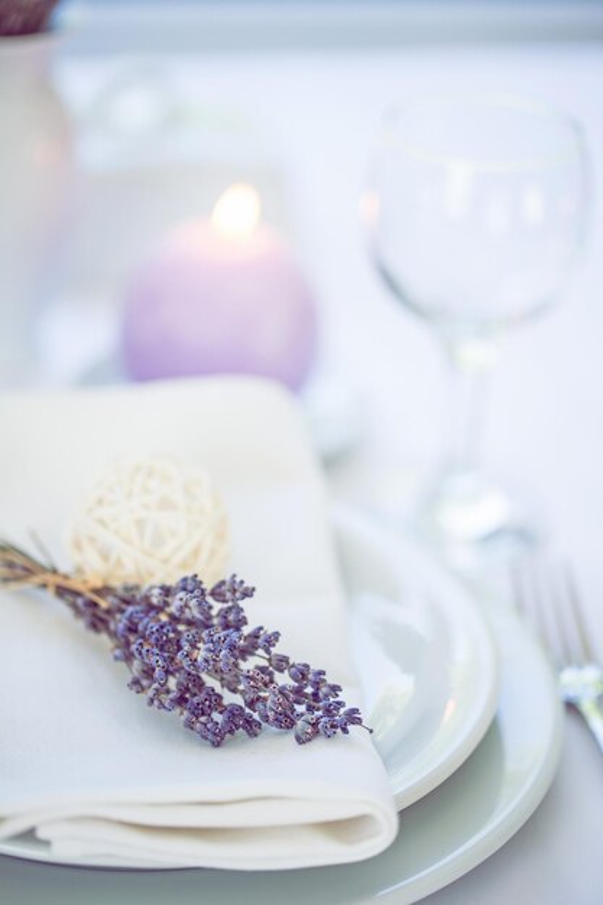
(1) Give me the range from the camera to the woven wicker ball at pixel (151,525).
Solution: about 0.612 metres
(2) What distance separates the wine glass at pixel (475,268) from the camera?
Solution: about 0.740 metres
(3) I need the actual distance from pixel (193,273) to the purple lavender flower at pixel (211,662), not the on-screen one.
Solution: about 0.318 metres
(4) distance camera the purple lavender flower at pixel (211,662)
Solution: about 0.540 metres
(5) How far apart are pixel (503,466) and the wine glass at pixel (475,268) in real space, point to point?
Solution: about 0.120 metres
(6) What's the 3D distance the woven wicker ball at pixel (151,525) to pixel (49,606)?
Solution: about 0.041 metres
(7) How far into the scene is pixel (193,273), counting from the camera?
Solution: about 0.828 metres
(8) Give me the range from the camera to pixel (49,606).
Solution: about 0.616 metres
